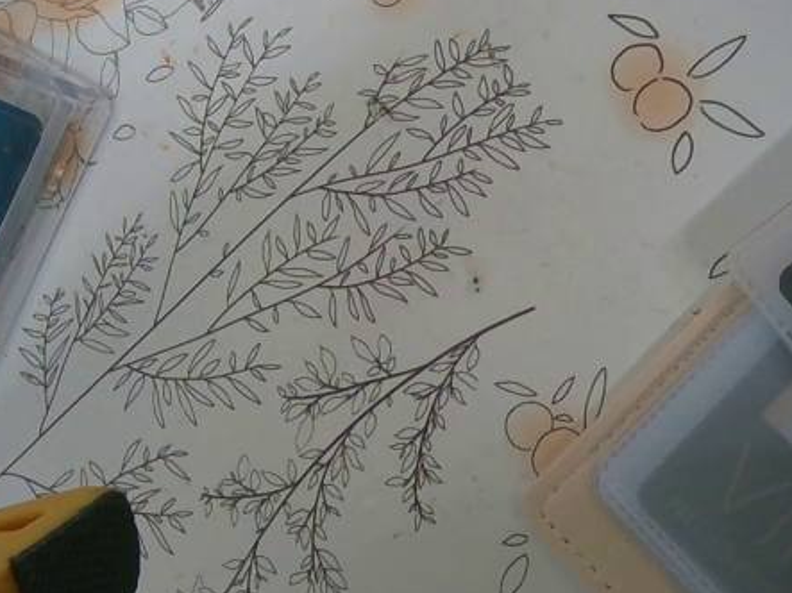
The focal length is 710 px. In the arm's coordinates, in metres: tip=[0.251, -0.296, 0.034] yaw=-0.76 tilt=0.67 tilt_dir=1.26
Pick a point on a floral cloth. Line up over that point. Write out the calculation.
Floral cloth: at (483, 97)
Going straight down, the gripper lands at: (525, 485)
Offset right in the picture: about -0.005 m
Offset up in the picture: about 0.069 m
Picture right, in the arm's axes = (cos(yaw), sin(yaw)) = (cos(-0.76), sin(-0.76)) = (0.725, -0.689)
Picture up, in the arm's axes = (-sin(yaw), cos(yaw)) = (0.689, 0.725)
Move = offset right * picture right + offset up * picture up = -0.005 * (0.725, -0.689) + 0.069 * (0.689, 0.725) = (0.044, 0.053) m
Goal = tip + move = (0.251, -0.296) + (0.044, 0.053) = (0.295, -0.243) m
Distance to move = sqrt(0.044^2 + 0.053^2) = 0.069 m
Lined up before the move (within 0.02 m)? 0.069 >= 0.02, so no
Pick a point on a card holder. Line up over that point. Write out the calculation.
Card holder: at (680, 436)
Going straight down, the gripper lands at: (525, 485)
Offset right in the picture: about 0.026 m
Offset up in the picture: about 0.009 m
Picture right, in the arm's axes = (cos(yaw), sin(yaw)) = (cos(-0.76), sin(-0.76)) = (0.725, -0.689)
Picture up, in the arm's axes = (-sin(yaw), cos(yaw)) = (0.689, 0.725)
Move = offset right * picture right + offset up * picture up = 0.026 * (0.725, -0.689) + 0.009 * (0.689, 0.725) = (0.025, -0.011) m
Goal = tip + move = (0.251, -0.296) + (0.025, -0.011) = (0.276, -0.307) m
Distance to move = sqrt(0.025^2 + (-0.011)^2) = 0.027 m
Lined up before the move (within 0.02 m)? 0.027 >= 0.02, so no
